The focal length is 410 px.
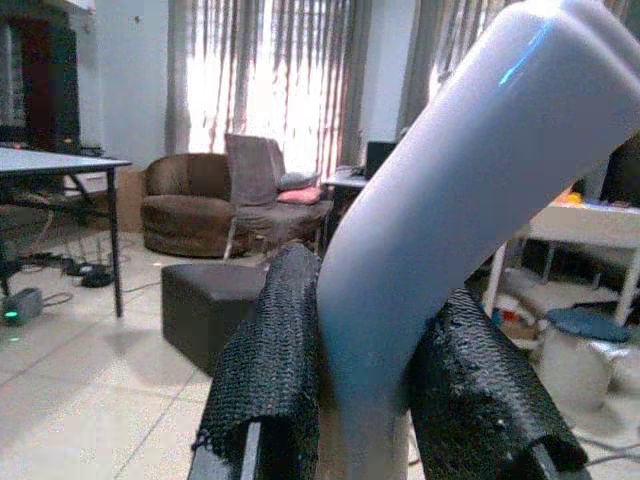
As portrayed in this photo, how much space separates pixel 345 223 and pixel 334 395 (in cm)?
3.2

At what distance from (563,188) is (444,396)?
3.7 centimetres

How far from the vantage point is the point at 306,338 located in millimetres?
65

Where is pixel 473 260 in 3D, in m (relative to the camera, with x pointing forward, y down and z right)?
(0.065, 0.004, 0.024)

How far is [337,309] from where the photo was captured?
7.0 cm

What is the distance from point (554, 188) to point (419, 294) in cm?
2.7

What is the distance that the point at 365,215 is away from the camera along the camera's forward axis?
0.068 m

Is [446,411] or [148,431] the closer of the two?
[446,411]

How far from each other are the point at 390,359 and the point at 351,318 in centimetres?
1.0

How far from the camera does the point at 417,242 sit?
0.063m

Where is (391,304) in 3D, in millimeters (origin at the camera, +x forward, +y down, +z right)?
(66, 11, 11)

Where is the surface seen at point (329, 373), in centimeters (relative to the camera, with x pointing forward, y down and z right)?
(7.5, 2.5, 0.1)

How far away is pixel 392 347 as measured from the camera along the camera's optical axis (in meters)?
0.069

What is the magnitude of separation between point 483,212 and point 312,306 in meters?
0.034

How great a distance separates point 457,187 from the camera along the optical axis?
0.201ft

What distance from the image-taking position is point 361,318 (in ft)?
0.223

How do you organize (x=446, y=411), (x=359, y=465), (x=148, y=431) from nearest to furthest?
(x=446, y=411) → (x=359, y=465) → (x=148, y=431)

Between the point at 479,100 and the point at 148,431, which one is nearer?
the point at 479,100

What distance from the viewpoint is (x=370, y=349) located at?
0.069 metres

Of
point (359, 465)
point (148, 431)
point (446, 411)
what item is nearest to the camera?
point (446, 411)

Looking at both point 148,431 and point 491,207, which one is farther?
point 148,431

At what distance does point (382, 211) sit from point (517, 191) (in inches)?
0.81

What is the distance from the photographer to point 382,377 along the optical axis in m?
0.071
